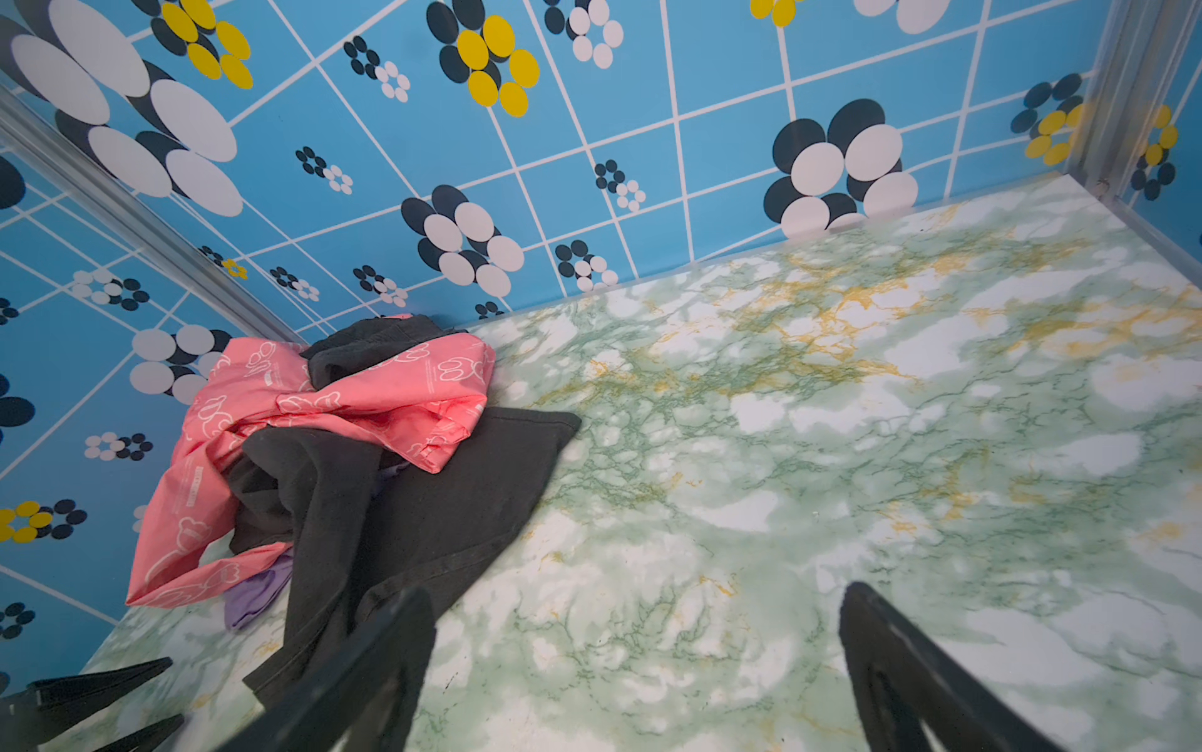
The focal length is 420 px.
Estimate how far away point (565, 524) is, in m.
0.37
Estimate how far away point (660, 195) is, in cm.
52.3
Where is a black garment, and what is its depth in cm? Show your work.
Position in the image: (360, 346)
Endpoints: (308, 368), (428, 318)
Span in the image = √((428 - 308)² + (368 - 318)²) = 130 px
True span ≈ 18.6 cm
Depth = focal length · true span / span in the image = 420 · 18.6 / 130 = 60.1 cm
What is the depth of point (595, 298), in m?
0.58
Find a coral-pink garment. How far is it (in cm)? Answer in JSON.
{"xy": [410, 405], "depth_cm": 48.0}
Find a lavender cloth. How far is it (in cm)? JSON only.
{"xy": [248, 599], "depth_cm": 44.9}
